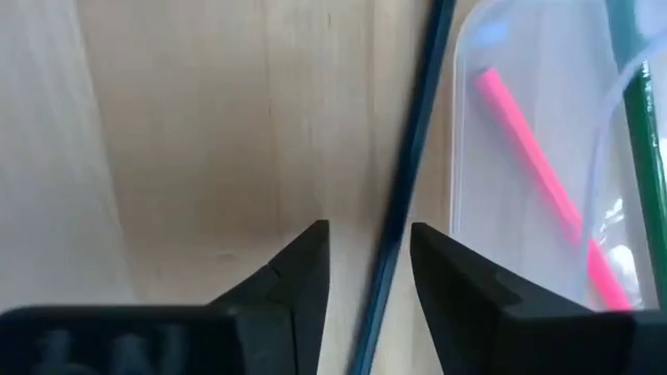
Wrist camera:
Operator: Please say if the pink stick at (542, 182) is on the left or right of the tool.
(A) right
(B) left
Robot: A
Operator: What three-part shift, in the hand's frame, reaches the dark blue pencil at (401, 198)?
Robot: Right 1.3 cm, up 1.1 cm, forward 1.2 cm
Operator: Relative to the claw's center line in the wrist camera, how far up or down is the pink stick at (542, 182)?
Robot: Up 1.2 cm
